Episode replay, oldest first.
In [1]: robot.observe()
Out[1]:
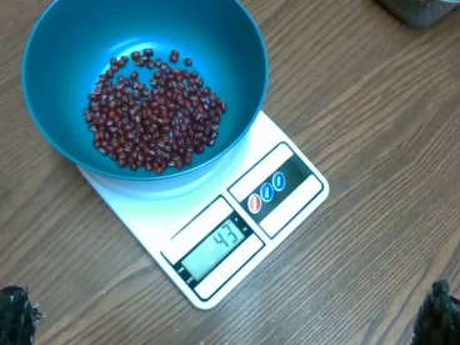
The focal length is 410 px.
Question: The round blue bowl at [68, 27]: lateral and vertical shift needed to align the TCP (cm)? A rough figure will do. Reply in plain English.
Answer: 12 centimetres left and 3 centimetres up should do it.

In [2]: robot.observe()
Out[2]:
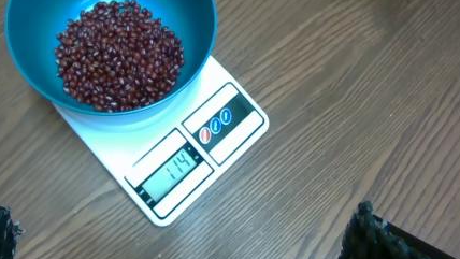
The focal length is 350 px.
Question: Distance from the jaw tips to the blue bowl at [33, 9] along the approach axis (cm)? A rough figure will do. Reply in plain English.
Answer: 23 centimetres from the fingertips.

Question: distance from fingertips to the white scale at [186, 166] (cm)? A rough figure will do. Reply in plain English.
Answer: About 23 centimetres from the white scale at [186, 166].

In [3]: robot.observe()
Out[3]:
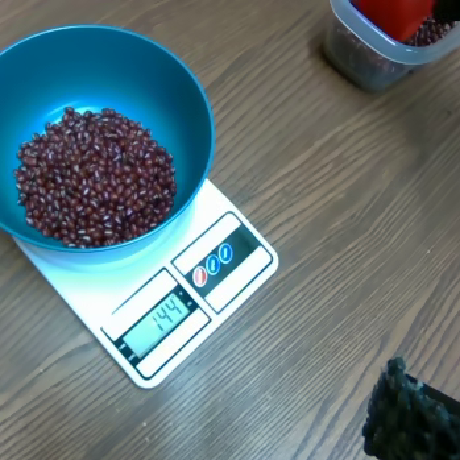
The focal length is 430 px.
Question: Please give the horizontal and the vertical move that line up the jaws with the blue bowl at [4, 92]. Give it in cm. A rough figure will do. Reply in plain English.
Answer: Roughly 12 centimetres left and 3 centimetres up.

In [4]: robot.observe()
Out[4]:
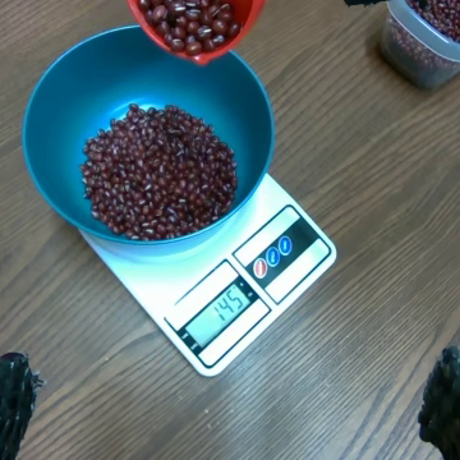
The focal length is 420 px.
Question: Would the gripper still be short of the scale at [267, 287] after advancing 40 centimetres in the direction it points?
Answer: Nope

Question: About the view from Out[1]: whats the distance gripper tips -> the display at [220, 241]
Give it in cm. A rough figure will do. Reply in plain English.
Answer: Estimated at 23 centimetres.

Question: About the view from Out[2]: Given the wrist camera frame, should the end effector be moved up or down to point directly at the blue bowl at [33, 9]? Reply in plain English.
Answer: The answer is up.

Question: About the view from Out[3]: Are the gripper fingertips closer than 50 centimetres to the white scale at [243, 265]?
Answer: Yep

